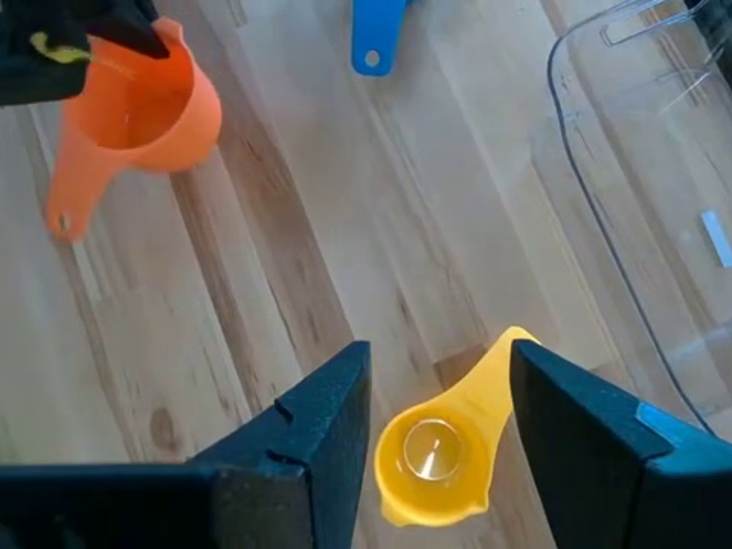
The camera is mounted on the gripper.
From the camera's view, to reach the yellow cup near [439, 439], which way must the orange measuring cup near [141, 121] travel horizontally?
Answer: right
Does the yellow cup near [439, 439] need to move down or up in the image so that it reaches the orange measuring cup near [141, 121]?
Answer: up
